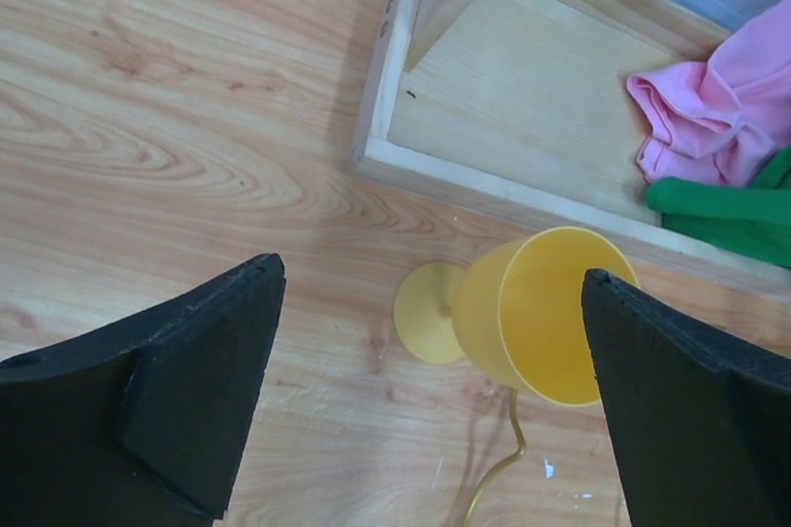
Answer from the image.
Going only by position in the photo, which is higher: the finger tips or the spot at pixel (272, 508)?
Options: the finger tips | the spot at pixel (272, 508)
the finger tips
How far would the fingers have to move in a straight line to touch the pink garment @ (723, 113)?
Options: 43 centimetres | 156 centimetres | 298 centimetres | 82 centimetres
43 centimetres
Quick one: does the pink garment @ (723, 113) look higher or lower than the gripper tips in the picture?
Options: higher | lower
higher
